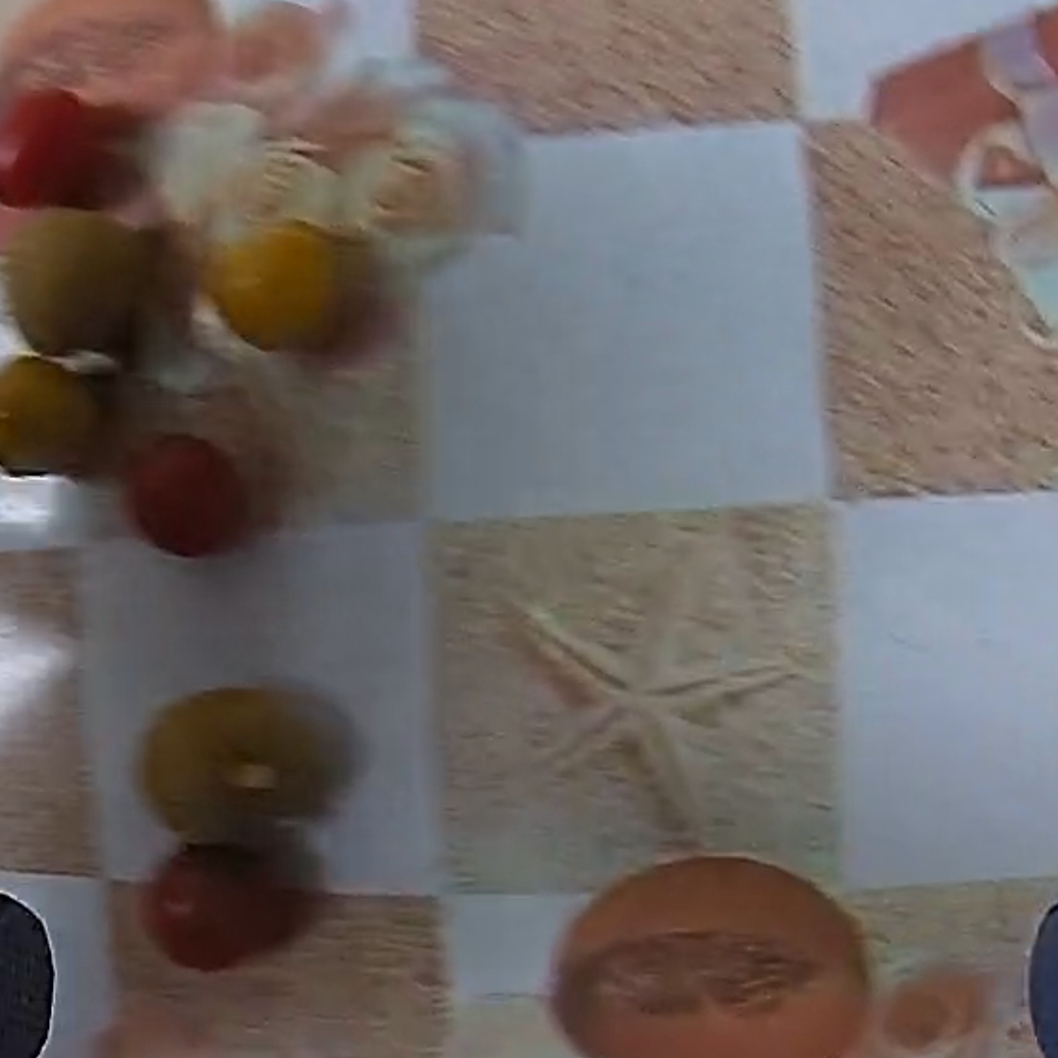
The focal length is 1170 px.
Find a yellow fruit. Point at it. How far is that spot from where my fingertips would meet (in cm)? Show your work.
Where the fingertips would meet: pixel (546, 892), depth ≈ 12.9 cm
Yellow fruit: pixel (274, 280), depth ≈ 18.0 cm
Forward = object depth - fingertip depth = 18.0 - 12.9 = 5.1 cm
Right of the fingertips ≈ -4.3 cm
Down from the fingertips ≈ -8.3 cm
Distance = √(forward² + right² + down²) = √(5.1² + (-4.3)² + (-8.3)²) = 10.6 cm
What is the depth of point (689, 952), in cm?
18.5
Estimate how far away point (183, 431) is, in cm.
20.0
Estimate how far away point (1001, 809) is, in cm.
17.7
